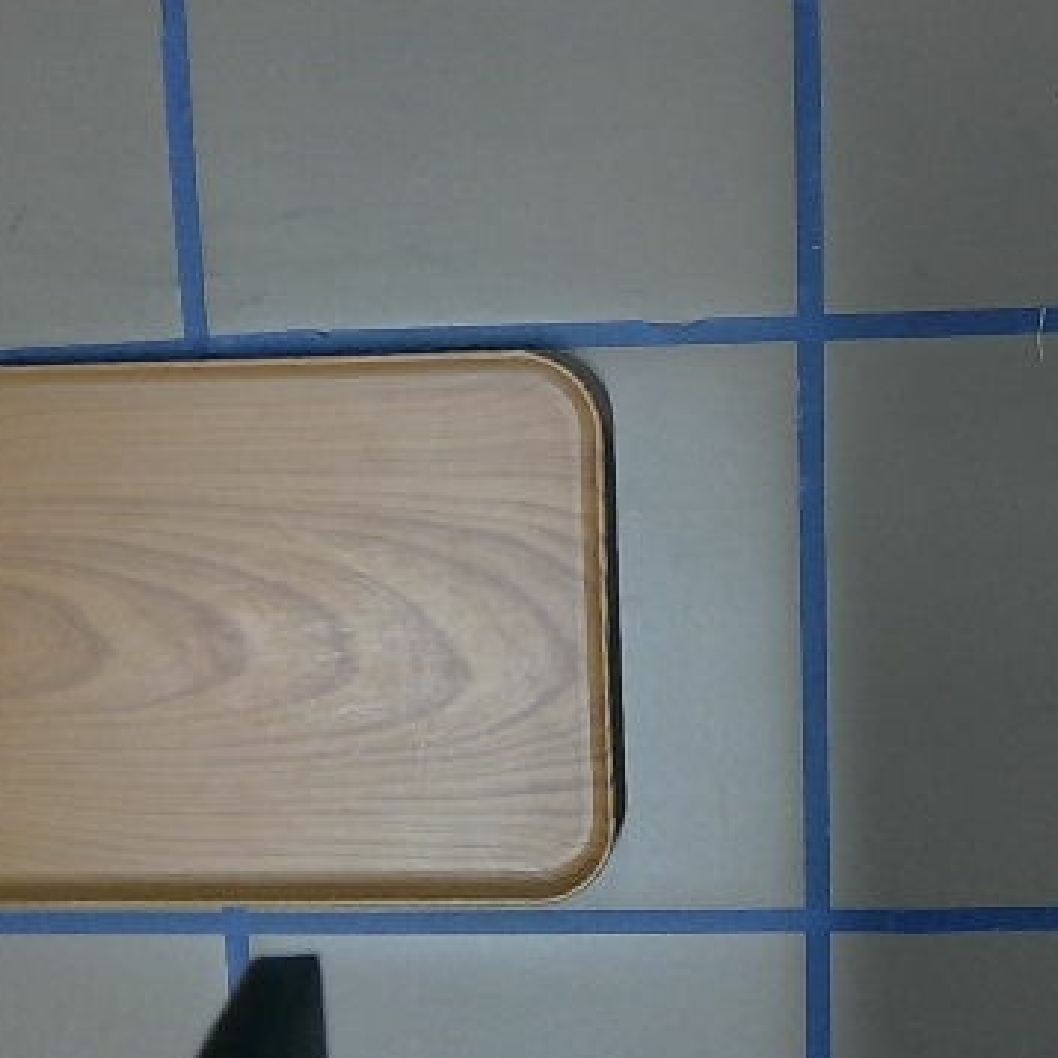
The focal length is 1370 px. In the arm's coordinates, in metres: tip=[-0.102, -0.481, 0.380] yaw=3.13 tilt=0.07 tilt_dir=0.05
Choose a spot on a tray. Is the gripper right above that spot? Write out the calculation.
Tray: pixel (220, 632)
Where the gripper would land: (726, 529)
Gap right in the image ≈ -0.205 m
Gap up in the image ≈ -0.041 m
Image right, in the arm's axes = (cos(yaw), sin(yaw)) = (cos(3.13), sin(3.13)) = (-1.000, 0.012)
Image up, in the arm's axes = (-sin(yaw), cos(yaw)) = (-0.012, -1.000)
Move = gap right × image right + gap up × image up = -0.205 × (-1.000, 0.012) + (-0.041) × (-0.012, -1.000) = (0.205, 0.039) m
Goal = tip + move = (-0.102, -0.481) + (0.205, 0.039) = (0.103, -0.442) m
Length of the move = √(0.205² + 0.039²) = 0.209 m
Lined up (within 0.02 m)? 0.209 ≥ 0.02, so no
